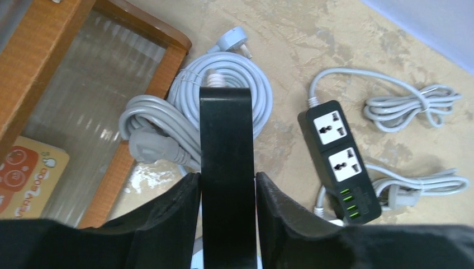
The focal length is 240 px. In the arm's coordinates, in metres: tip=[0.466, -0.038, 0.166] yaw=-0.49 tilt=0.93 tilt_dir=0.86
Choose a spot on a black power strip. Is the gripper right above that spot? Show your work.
Black power strip: at (333, 148)
Spot straight below the gripper: (228, 177)
Error right in the picture ≈ 0.159 m
Error up in the picture ≈ 0.020 m
Picture right, in the arm's axes = (cos(yaw), sin(yaw)) = (cos(-0.49), sin(-0.49)) = (0.882, -0.471)
Picture up, in the arm's axes = (-sin(yaw), cos(yaw)) = (0.471, 0.882)
Move = error right * picture right + error up * picture up = 0.159 * (0.882, -0.471) + 0.020 * (0.471, 0.882) = (0.150, -0.057) m
New position = tip + move = (0.466, -0.038) + (0.150, -0.057) = (0.616, -0.095) m
Length of the move = sqrt(0.150^2 + (-0.057)^2) = 0.160 m
Lined up (within 0.02 m)? 0.160 >= 0.02, so no
